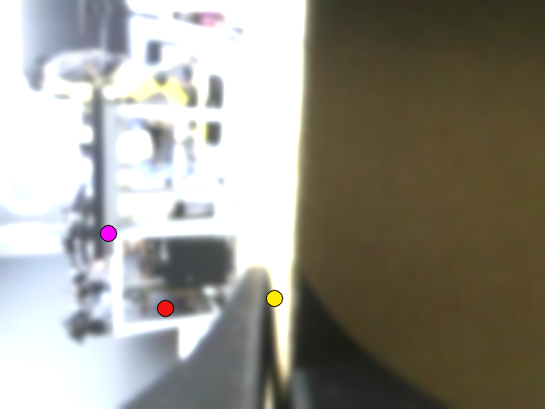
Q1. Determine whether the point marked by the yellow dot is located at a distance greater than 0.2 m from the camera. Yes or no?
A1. no

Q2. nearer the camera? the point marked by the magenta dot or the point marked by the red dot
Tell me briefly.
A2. The point marked by the magenta dot is nearer the lens.

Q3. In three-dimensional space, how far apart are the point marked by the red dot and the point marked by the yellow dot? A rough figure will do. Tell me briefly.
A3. ~3.9 m

